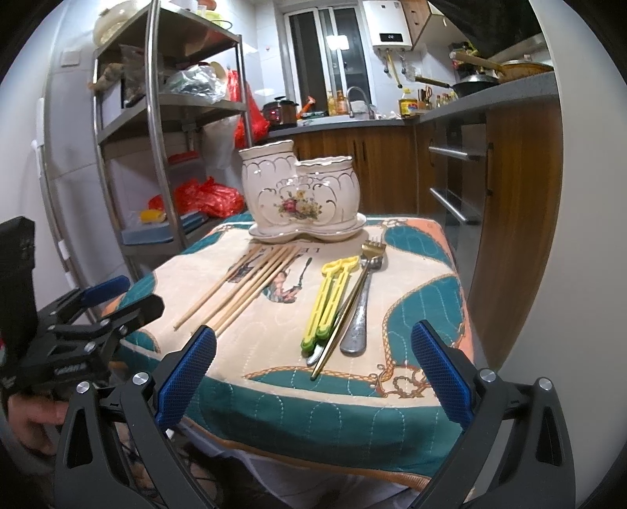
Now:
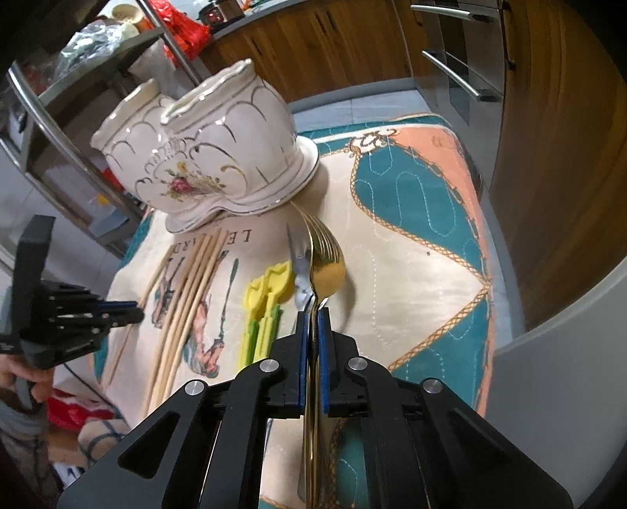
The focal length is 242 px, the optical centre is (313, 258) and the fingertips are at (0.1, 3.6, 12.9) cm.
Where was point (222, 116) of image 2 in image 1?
[337, 176]
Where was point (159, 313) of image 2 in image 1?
[234, 276]
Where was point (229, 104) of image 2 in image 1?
[342, 172]
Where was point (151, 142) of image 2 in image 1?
[286, 172]
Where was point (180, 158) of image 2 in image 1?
[302, 188]
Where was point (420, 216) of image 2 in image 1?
[419, 248]
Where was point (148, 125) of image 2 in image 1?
[287, 162]
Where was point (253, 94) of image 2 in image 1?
[351, 173]
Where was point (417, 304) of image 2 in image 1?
[420, 272]
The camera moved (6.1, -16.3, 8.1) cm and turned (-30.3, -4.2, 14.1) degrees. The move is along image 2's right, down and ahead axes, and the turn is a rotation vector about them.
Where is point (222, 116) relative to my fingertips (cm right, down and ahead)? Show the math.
Match in image 1: (337, 176)
Lens distortion: too large to triangulate
Depth by eye ≈ 12.2 cm
Right of the camera ≈ -5.6 cm
Down from the camera ≈ -8.7 cm
From the fingertips = (right, down, depth) − fingertips = (-5.6, -8.7, 12.2) − (0.1, 3.6, 12.9) = (-5.7, -12.3, -0.7) cm
Between the fingers? no
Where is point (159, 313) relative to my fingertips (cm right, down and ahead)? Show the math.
Match in image 1: (234, 276)
Lens distortion: noticeable, but triangulation still works here
Without the rotation = (234, 276) rotated by (30.3, 4.2, -14.1) degrees = (238, 161)
Disparity in y = 161 − 313 = -152 px
Pixels from centre = 161 − 258 = -97 px
Depth = (focal length × move down − pixels from centre × move ahead) / disparity = (242 × (-16.3) − (-97) × 8.1) / (-152) = (-3944.6 − (-785.7)) / (-152) = -3158.9 / (-152) = 20.8 cm
Right of the camera ≈ -15.9 cm
Down from the camera ≈ 5.6 cm
From the fingertips = (right, down, depth) − fingertips = (-15.9, 5.6, 20.8) − (0.1, 3.6, 12.9) = (-16.0, 2.0, 7.9) cm
Between the fingers? no
